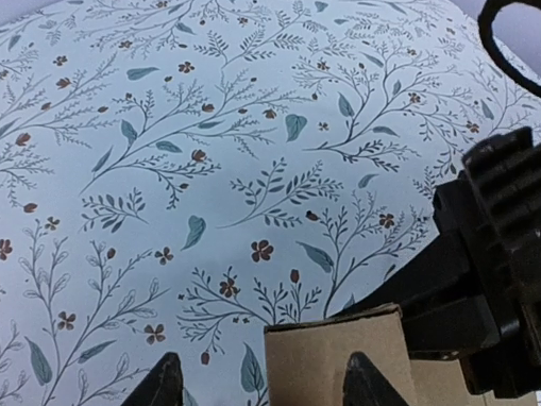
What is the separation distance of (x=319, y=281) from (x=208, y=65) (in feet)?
0.767

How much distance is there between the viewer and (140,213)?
0.839ft

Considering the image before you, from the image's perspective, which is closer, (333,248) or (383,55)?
(333,248)

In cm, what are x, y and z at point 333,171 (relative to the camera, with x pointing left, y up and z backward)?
(-5.2, 2.6, -29.8)

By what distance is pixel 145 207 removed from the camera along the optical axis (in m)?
0.258

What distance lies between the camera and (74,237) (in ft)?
0.782

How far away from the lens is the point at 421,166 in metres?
0.315

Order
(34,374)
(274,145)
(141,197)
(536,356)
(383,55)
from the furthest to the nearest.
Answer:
(383,55), (274,145), (141,197), (34,374), (536,356)

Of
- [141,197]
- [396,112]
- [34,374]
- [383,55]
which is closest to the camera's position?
[34,374]

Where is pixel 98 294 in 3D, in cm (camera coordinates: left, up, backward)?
(11.6, -6.3, -22.2)

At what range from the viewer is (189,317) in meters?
0.226

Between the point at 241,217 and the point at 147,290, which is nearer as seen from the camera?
the point at 147,290

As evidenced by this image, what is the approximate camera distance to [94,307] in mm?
218

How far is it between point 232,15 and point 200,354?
365 millimetres

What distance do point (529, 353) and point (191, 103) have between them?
1.006ft

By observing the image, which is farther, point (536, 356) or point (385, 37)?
point (385, 37)

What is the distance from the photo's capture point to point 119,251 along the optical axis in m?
0.240

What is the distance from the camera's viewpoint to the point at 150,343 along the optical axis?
0.213m

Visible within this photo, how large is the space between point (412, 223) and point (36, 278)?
29.4 centimetres

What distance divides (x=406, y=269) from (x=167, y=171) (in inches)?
7.86

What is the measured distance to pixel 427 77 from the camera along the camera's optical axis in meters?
0.386

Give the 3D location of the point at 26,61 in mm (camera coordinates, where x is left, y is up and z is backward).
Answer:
(271, 154, -317)

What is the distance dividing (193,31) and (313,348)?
1.180 ft
